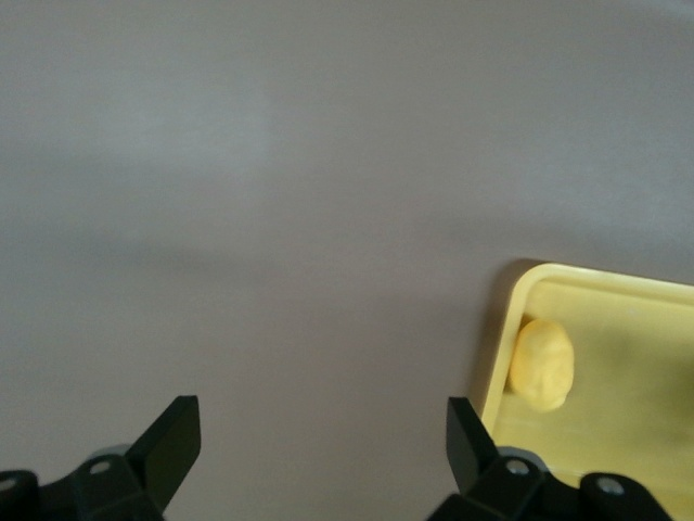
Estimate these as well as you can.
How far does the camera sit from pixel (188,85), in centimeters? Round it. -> Looks like 43 cm.
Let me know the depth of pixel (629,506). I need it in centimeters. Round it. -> That's 9 cm.
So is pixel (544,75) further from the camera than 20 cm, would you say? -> yes
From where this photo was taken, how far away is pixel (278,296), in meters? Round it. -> Approximately 0.47 m.
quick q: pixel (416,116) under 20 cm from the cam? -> no
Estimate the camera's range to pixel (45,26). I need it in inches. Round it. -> Maybe 17 in.
